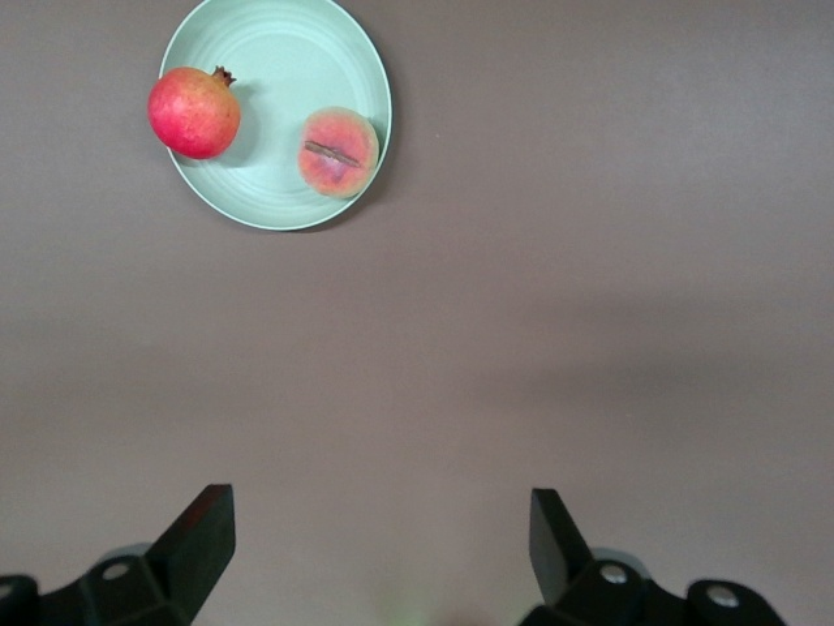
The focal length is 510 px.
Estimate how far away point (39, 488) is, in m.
0.610
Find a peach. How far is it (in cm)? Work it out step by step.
Location: (340, 144)
Edge pixels: (330, 194), (347, 109)
Size in pixels = sqrt((347 - 330)^2 + (194 - 109)^2) = 87 px
True size: about 7.8 cm
Distance = focal length * true size / size in pixels = 510 * 7.8 / 87 = 45.7 cm
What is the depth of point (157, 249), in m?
0.543
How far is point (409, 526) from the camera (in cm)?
62.0
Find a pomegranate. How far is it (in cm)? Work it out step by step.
Location: (192, 103)
Edge pixels: (194, 68), (194, 158)
Size in pixels = 158 - 68 = 90 px
True size: about 7.6 cm
Distance = focal length * true size / size in pixels = 510 * 7.6 / 90 = 43.1 cm
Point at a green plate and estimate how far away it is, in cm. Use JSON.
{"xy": [300, 58], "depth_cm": 49.6}
